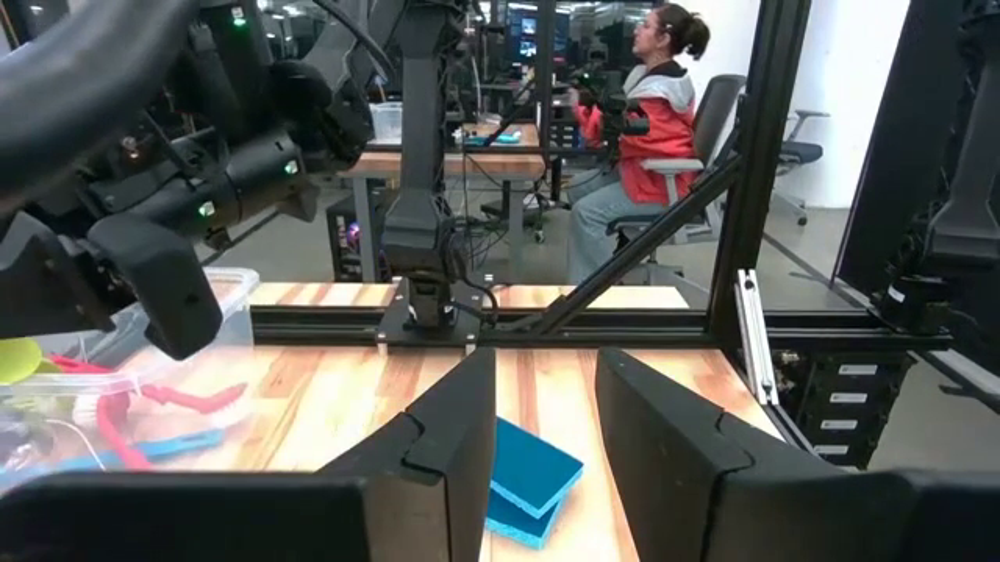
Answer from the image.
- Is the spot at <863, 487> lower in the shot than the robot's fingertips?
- Yes.
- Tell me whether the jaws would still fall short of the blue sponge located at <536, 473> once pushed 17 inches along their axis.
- No.
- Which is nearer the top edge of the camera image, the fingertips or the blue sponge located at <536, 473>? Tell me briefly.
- The fingertips are closer to the top edge than the blue sponge located at <536, 473>.
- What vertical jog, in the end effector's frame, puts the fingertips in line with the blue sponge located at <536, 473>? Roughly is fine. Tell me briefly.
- 9 inches down in the tool frame.
